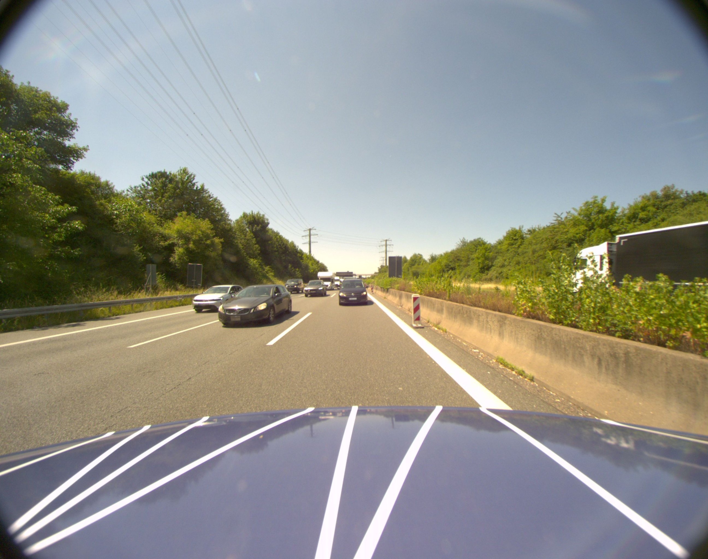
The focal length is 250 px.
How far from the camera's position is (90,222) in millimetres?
18740

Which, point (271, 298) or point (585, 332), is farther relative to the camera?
point (271, 298)

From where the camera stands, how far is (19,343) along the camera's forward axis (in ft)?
25.1

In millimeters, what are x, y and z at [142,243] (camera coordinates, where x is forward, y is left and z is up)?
(23621, 20192, 3667)

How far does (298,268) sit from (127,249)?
58.2m

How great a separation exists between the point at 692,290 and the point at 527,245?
112 feet

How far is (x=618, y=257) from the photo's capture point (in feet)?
45.0

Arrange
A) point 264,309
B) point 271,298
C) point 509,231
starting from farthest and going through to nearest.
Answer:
point 509,231, point 271,298, point 264,309

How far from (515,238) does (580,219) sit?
1288cm

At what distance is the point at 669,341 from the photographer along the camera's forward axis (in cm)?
213

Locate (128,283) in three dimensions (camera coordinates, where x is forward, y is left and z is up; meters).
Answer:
(19.40, 17.73, -0.08)

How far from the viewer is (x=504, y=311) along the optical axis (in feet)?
15.1

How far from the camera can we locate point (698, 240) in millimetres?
10391

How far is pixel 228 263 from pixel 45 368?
38.2 meters

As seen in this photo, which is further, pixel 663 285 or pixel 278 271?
pixel 278 271

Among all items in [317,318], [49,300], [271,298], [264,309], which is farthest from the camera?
[49,300]

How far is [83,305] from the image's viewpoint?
1197 centimetres

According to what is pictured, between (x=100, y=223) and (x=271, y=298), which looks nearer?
(x=271, y=298)

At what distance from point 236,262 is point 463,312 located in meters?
42.4

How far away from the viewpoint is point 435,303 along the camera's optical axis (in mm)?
8322

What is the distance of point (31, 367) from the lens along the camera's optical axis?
17.4ft

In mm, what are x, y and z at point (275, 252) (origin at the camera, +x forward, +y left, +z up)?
(65870, 21189, 7986)

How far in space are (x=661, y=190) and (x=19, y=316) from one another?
192 ft
